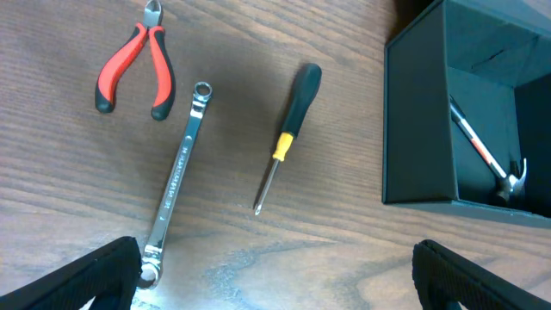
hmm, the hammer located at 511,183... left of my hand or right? right
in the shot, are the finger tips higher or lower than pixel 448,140 lower
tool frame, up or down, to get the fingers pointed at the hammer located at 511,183 down
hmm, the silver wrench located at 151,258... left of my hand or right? left
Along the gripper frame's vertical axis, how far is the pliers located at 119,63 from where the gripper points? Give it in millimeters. 41mm up
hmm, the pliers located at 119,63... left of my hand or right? left
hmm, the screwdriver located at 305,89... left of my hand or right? right
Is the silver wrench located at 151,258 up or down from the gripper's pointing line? down
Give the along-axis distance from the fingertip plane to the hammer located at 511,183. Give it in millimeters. approx. 195mm
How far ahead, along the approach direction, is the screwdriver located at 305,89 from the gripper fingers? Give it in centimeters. approx. 18.7cm
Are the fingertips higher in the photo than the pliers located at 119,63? no
